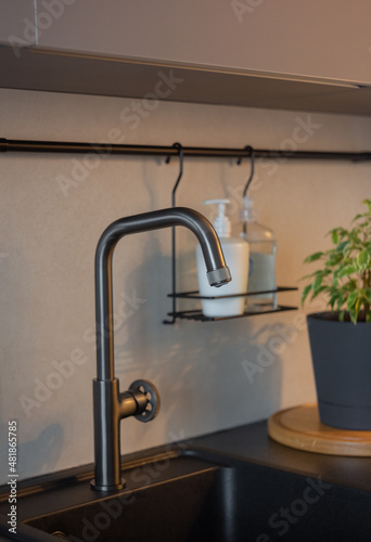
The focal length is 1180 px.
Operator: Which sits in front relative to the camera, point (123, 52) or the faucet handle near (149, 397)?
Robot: Point (123, 52).
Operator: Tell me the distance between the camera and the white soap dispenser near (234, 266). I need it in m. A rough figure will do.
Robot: 1.7 m.
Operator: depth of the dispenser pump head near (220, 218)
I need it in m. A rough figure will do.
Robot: 1.7 m.
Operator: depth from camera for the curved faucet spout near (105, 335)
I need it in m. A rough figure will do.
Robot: 1.6 m.
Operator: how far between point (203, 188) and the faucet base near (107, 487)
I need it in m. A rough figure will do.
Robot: 0.5 m.
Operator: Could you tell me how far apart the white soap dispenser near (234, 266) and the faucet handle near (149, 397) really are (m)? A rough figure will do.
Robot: 0.2 m.
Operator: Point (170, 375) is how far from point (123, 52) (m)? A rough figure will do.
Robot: 0.6 m.
